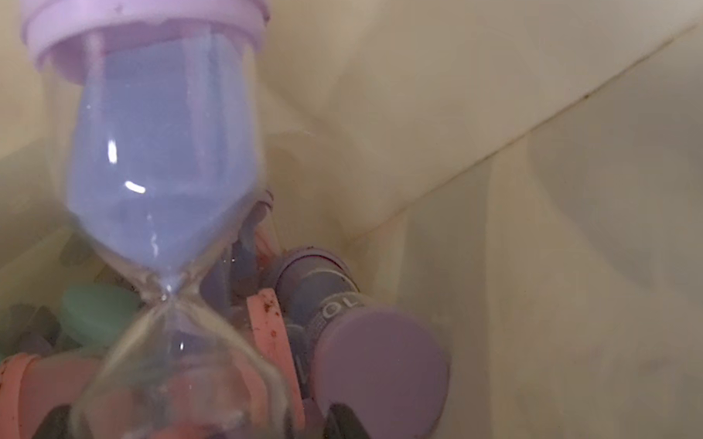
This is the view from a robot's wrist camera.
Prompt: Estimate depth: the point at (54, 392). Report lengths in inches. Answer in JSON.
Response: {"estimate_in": 6.1}

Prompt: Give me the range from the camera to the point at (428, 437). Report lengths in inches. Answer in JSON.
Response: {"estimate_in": 7.0}

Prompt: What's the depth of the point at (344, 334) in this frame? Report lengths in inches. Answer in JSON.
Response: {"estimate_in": 6.3}

